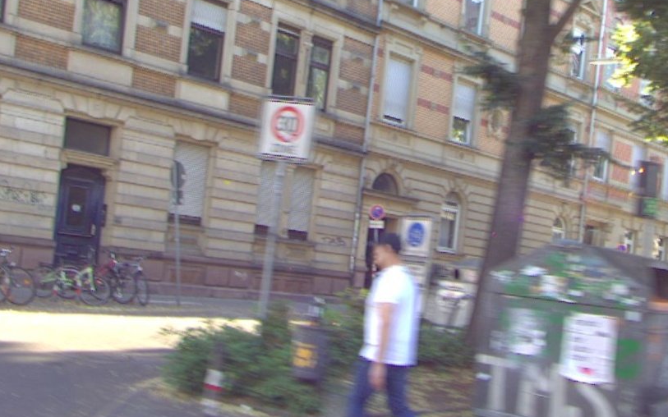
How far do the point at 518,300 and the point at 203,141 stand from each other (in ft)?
50.1

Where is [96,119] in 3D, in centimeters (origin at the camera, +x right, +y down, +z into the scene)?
(-562, -199, 1992)

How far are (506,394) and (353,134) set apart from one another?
17827mm

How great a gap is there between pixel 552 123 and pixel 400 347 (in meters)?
5.22

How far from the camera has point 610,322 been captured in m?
7.08

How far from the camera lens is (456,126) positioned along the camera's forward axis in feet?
94.4

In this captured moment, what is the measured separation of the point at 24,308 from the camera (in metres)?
14.6

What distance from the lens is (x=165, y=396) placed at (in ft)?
26.1

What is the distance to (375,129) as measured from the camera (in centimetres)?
2552

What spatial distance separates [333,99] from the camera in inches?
959

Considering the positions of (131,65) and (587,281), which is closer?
(587,281)

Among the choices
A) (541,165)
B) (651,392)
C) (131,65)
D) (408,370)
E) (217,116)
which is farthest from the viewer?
(217,116)

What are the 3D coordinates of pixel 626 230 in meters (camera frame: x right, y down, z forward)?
(12.92, 0.94, 35.12)

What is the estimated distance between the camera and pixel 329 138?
2417cm

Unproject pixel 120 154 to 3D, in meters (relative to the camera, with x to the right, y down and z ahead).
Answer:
(-5.18, -1.23, 20.30)

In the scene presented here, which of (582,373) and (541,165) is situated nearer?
(582,373)

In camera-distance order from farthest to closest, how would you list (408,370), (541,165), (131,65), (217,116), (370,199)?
(370,199), (217,116), (131,65), (541,165), (408,370)

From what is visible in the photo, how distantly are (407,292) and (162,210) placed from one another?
52.9ft

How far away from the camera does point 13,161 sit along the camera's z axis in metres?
18.6

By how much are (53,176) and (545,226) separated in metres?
19.0

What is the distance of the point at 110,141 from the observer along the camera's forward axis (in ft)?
67.6

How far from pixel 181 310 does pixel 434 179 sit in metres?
12.1
